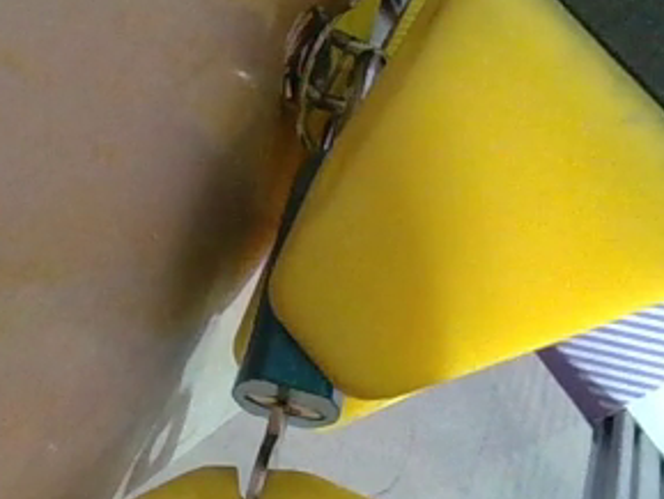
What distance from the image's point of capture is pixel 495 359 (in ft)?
0.276

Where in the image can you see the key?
[265, 449]

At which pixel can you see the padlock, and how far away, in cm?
[279, 364], 8.6 cm

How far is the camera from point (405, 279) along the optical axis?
0.083 metres

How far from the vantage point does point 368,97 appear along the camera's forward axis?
0.083 meters

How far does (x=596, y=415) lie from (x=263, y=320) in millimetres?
642

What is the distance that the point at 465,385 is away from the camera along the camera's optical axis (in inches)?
20.03

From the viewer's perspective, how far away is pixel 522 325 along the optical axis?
8.2cm

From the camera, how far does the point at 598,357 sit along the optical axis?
2.216ft

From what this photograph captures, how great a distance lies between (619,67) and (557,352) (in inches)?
24.74

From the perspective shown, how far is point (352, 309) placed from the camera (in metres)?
0.084

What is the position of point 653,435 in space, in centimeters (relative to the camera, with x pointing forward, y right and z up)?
(68.3, 23.0, -13.3)

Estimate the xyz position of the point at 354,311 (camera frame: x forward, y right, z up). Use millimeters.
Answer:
(84, 2, -6)

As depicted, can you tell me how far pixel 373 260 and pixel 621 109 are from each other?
25mm

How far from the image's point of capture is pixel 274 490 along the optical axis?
85 mm
